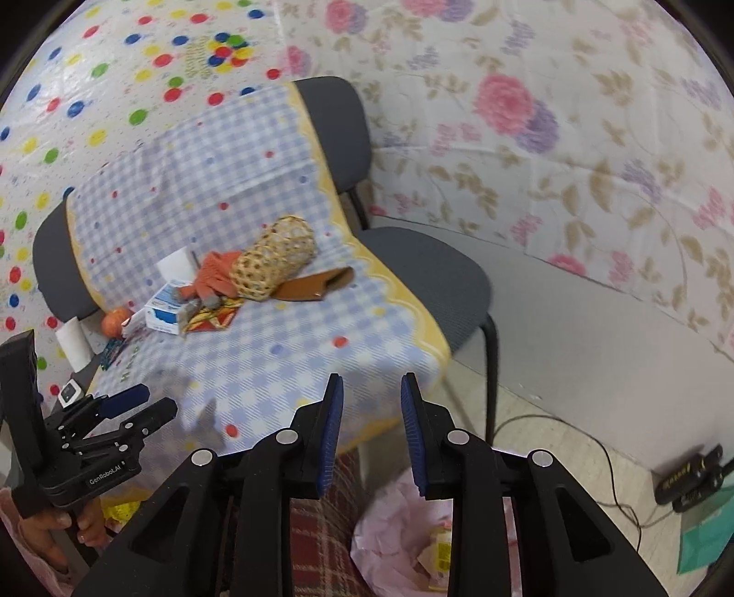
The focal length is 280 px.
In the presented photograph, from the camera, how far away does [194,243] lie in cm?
45.9

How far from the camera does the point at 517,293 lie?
0.525 metres

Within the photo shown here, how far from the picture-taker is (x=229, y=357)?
0.964ft

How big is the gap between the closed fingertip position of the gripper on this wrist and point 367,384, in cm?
13.2

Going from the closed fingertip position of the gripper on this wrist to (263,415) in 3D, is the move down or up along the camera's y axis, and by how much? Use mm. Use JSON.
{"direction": "down", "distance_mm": 61}

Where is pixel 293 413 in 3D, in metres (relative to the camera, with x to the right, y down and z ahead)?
(-0.072, 0.094, 0.247)

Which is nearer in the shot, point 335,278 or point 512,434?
point 335,278

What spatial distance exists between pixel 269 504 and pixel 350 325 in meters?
0.260

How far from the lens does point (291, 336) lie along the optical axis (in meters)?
0.310

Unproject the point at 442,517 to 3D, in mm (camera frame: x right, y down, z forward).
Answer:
(129, 364, 396)

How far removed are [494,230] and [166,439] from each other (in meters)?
0.610

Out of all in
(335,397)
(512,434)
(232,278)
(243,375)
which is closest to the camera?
(335,397)

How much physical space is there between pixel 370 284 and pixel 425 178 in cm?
32.9

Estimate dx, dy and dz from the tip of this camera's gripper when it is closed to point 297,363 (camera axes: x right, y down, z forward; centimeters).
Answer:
(-7.4, 1.4, 14.6)

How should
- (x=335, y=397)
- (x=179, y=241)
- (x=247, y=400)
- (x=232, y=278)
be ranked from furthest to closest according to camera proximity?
1. (x=179, y=241)
2. (x=232, y=278)
3. (x=247, y=400)
4. (x=335, y=397)

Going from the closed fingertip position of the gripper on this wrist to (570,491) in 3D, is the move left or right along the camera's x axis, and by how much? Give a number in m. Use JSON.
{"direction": "right", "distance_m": 0.050}

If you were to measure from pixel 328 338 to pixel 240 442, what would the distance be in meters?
0.144

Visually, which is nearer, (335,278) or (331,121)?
(335,278)

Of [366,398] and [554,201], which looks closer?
[366,398]

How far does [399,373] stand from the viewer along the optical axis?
263 mm

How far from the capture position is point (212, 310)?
382 mm

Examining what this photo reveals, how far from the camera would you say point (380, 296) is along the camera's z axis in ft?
1.104

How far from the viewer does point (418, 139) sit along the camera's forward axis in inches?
19.55

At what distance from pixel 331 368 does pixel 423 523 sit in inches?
13.74

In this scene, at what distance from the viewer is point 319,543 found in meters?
0.234

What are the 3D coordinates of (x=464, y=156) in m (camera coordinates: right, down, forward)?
(0.174, -0.290, 0.447)

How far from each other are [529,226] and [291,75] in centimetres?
78.2
